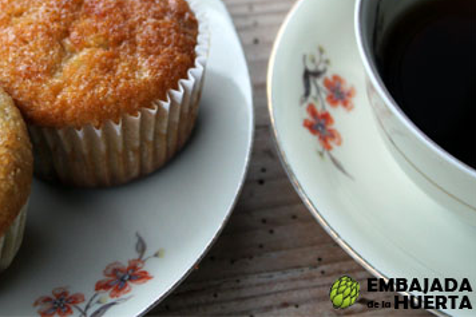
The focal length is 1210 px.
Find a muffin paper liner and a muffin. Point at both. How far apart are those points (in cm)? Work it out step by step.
Muffin paper liner: at (123, 135), depth ≈ 34.7 cm
Muffin: at (91, 62), depth ≈ 34.4 cm
Offset in the image plane ≈ 2.3 cm
Depth offset = 34.7 − 34.4 = 0.3 cm
Total distance = √(offset in the image plane² + depth offset²) = √(2.3² + 0.3²) = 2.3 cm
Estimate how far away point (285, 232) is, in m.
0.360
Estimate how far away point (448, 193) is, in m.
0.324
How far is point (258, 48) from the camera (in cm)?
41.5
